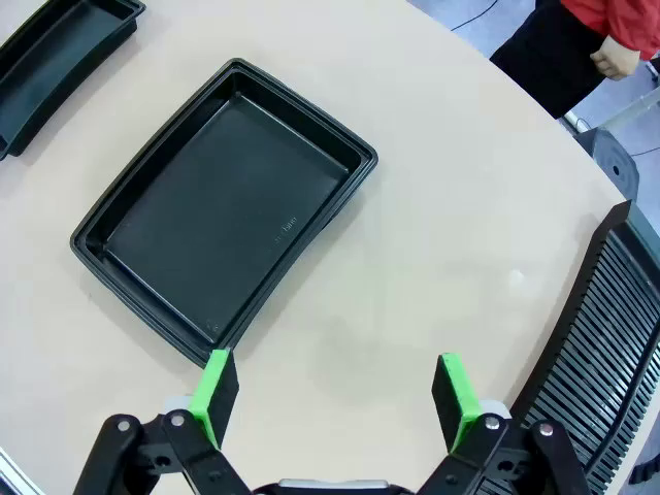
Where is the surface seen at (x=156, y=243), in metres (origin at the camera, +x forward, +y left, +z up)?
(0.252, 0.128, 0.010)

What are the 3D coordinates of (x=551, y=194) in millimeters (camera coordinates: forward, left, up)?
(313, -216, 62)

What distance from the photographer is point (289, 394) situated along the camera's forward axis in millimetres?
251

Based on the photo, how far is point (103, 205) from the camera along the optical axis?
8.83 inches

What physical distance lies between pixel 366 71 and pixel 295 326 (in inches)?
8.92

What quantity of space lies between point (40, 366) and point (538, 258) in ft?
1.434

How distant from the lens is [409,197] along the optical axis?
28.8cm

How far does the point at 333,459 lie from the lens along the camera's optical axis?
0.248 meters

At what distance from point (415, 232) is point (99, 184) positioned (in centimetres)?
25.6

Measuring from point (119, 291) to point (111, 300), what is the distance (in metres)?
0.036

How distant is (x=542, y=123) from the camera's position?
0.326 meters

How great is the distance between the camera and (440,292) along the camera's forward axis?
0.918 ft

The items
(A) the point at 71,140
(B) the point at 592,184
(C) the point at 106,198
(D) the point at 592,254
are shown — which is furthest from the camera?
(B) the point at 592,184

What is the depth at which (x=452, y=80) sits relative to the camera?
1.032ft

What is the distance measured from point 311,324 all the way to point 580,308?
236mm

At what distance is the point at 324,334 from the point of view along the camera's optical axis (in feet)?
0.858

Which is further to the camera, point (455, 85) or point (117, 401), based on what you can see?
point (455, 85)

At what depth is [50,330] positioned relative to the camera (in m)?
0.227

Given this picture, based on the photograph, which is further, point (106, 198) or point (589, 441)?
point (589, 441)

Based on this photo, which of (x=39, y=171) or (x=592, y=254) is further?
(x=592, y=254)

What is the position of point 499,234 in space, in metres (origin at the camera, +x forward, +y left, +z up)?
(0.296, -0.147, 0.020)

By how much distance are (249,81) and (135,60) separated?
0.406 feet

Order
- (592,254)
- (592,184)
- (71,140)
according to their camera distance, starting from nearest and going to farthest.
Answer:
(71,140) → (592,254) → (592,184)
